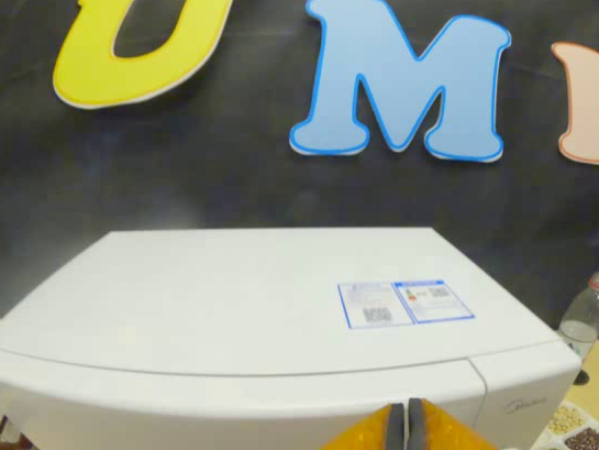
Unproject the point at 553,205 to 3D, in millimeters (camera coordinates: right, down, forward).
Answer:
(458, -52, 522)

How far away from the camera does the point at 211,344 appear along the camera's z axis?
0.199m

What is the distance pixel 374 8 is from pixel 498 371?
565 millimetres

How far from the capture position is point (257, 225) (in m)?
0.516

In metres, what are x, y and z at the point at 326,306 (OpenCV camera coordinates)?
(0.018, 0.064, 0.239)

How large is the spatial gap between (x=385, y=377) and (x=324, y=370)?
0.033 metres

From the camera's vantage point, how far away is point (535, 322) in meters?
0.194

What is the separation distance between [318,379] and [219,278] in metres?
0.145

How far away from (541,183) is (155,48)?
69.2 centimetres

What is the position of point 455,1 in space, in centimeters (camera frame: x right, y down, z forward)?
(22.4, -44.8, 44.8)

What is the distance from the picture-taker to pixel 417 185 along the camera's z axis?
51.8cm

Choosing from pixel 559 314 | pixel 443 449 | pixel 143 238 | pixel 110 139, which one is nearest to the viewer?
pixel 443 449

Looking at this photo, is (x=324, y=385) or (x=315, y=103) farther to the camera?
(x=315, y=103)

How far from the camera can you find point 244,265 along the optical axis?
31.2 cm

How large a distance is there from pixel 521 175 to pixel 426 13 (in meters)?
0.361

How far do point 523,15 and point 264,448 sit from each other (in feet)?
2.564

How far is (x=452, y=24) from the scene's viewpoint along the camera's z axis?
458 millimetres

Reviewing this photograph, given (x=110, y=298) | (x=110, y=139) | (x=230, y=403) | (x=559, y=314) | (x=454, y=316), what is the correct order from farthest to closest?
(x=559, y=314) > (x=110, y=139) > (x=110, y=298) > (x=454, y=316) > (x=230, y=403)

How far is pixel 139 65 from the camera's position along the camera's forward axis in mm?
433

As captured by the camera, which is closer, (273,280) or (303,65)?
(273,280)

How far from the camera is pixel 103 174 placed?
1.522 ft

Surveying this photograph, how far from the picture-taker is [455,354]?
0.176 meters

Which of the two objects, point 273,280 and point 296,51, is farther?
point 296,51
